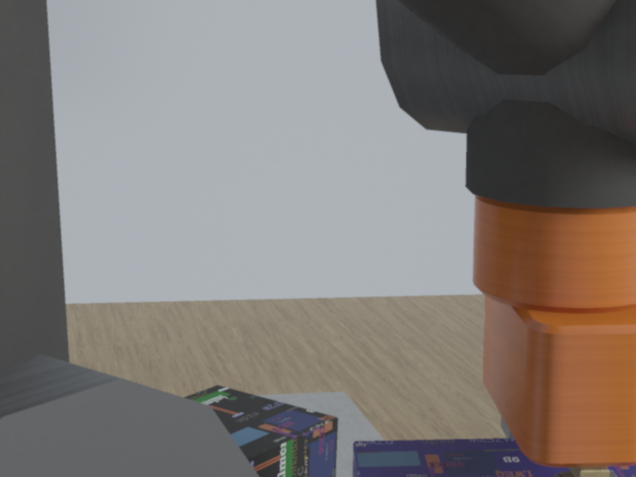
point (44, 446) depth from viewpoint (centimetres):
17.3
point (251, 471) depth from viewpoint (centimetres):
21.5
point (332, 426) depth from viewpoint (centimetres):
69.7
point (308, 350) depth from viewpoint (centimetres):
439.3
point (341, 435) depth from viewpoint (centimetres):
83.8
